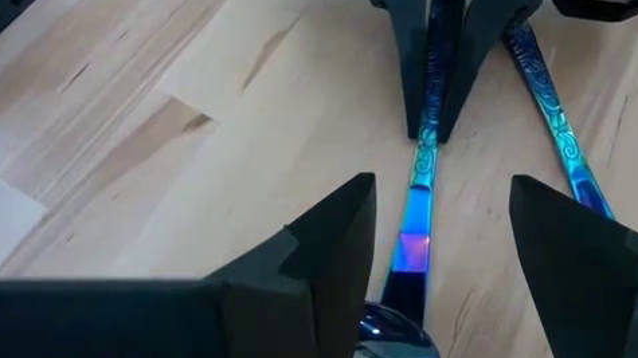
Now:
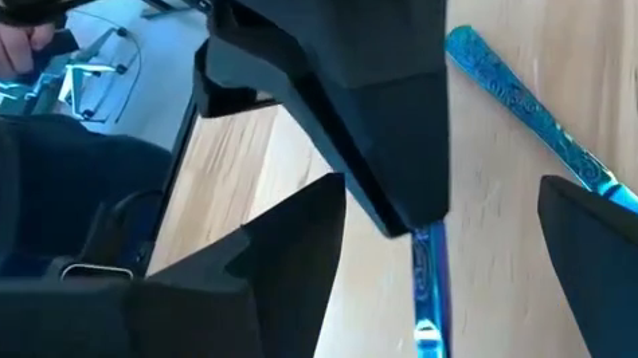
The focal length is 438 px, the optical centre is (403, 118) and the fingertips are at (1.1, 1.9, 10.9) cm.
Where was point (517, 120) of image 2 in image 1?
[524, 83]
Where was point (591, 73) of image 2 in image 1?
[595, 78]
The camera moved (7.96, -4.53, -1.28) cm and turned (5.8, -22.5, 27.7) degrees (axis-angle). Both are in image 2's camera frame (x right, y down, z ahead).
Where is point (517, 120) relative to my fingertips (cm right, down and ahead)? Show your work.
Match in image 1: (524, 83)
Lens distortion: small
Corrected for the turn = (524, 83) rotated by (-5.8, 22.5, -27.7) degrees = (706, 15)
Disparity in x = 706 − 517 = 189 px
Pixels from centre = 706 − 403 = 303 px
Depth = (focal length × move right − pixels from centre × move ahead) / disparity = (438 × 7.96 − 303 × (-1.28)) / 189 = (3486.48 − (-387.84)) / 189 = 3874.32 / 189 = 20.5 cm
Right of the camera = (x − centre x) × depth / focal length = (517 − 403) × 20.5 / 438 = 5.3 cm
Down from the camera = (y − centre y) × depth / focal length = (120 − 118) × 20.5 / 438 = 0.1 cm
Offset = (right, down, depth) − fingertips = (5.3, 0.1, 20.5) − (1.1, 1.9, 10.9) = (4.2, -1.8, 9.6) cm
If I closed now, would that point be between the fingertips? no
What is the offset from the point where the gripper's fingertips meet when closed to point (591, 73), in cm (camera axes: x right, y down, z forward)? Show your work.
Match in image 1: (595, 78)
Lens distortion: small
Corrected for the turn = (595, 78) rotated by (-5.8, 22.5, -27.7) degrees = (797, -40)
Disparity in x = 797 − 591 = 206 px
Pixels from centre = 797 − 403 = 394 px
Depth = (focal length × move right − pixels from centre × move ahead) / disparity = (438 × 7.96 − 394 × (-1.28)) / 206 = (3486.48 − (-504.32)) / 206 = 3990.8 / 206 = 19.4 cm
Right of the camera = (x − centre x) × depth / focal length = (591 − 403) × 19.4 / 438 = 8.3 cm
Down from the camera = (y − centre y) × depth / focal length = (73 − 118) × 19.4 / 438 = -2.0 cm
Offset = (right, down, depth) − fingertips = (8.3, -2.0, 19.4) − (1.1, 1.9, 10.9) = (7.2, -3.9, 8.5) cm
If I closed now, would that point be between the fingertips? no
